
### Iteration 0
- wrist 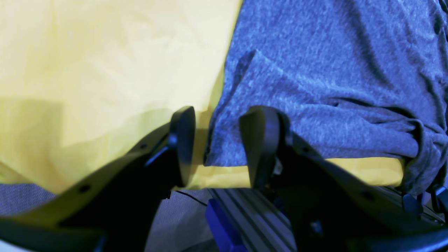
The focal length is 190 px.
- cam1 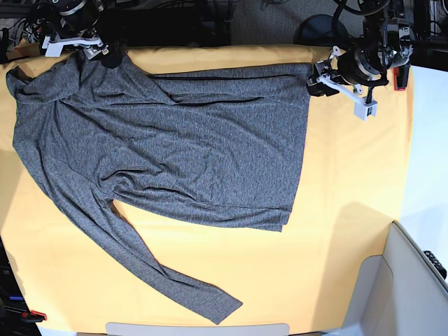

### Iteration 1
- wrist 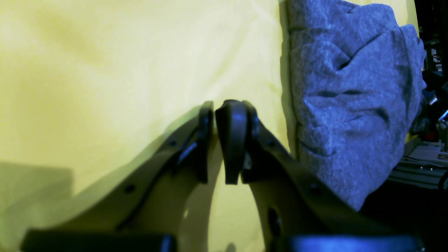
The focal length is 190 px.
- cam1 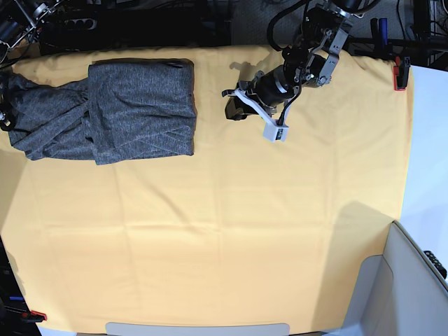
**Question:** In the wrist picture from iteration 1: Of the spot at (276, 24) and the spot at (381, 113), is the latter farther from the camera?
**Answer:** yep

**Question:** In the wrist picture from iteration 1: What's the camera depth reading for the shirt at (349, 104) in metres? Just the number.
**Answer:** 0.187

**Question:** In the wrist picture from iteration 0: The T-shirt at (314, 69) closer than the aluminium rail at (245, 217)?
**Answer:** yep

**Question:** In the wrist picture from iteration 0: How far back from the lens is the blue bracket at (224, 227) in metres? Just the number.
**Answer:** 0.404

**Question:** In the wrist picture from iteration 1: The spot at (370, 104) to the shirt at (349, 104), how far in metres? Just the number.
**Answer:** 0.041

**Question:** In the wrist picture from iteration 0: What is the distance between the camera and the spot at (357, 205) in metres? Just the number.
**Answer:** 0.055

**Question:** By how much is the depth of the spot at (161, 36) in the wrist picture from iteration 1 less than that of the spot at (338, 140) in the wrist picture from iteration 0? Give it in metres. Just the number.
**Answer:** 0.082

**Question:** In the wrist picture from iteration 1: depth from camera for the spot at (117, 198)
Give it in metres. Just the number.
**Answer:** 0.058

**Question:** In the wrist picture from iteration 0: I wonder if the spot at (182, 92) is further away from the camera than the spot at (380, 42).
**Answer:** nope

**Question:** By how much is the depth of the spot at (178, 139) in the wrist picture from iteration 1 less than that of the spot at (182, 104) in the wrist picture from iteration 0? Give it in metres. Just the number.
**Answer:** 0.053

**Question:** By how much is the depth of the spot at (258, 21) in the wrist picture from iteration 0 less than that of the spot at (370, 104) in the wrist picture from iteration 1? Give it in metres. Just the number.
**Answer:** 0.060

